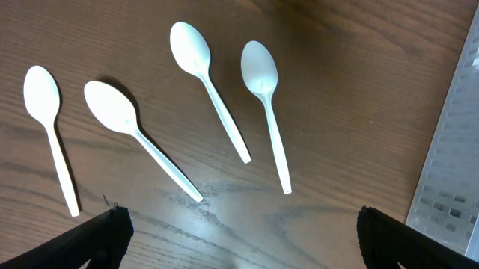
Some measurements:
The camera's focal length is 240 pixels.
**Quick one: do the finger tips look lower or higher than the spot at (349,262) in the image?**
higher

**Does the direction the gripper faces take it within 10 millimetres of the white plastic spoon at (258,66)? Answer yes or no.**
no

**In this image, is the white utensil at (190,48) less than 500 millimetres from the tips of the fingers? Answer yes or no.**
yes

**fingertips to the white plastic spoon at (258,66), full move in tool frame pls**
19 millimetres to the right, 24 millimetres up, 195 millimetres forward

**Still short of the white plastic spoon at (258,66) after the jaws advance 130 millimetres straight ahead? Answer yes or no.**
yes

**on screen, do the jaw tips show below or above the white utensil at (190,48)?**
below

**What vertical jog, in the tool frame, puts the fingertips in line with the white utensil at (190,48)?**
41 millimetres up

